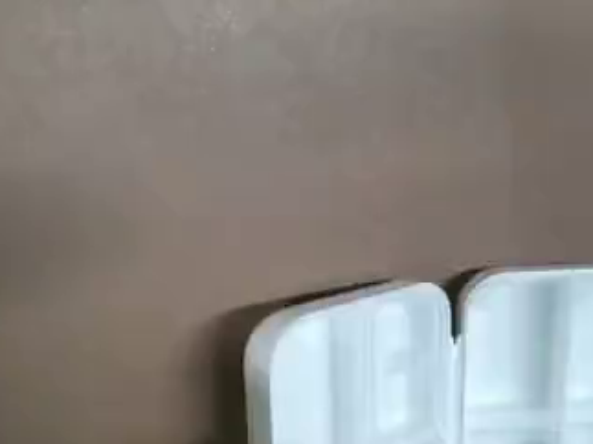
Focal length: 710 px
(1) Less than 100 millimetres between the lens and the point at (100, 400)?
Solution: no
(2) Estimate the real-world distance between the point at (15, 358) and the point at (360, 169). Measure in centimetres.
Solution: 11.3 centimetres
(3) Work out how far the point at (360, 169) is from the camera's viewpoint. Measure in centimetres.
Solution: 22.1 centimetres
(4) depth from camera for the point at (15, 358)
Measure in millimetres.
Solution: 188 millimetres
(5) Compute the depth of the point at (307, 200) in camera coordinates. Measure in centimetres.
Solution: 21.5 centimetres
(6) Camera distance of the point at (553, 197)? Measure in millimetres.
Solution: 250 millimetres
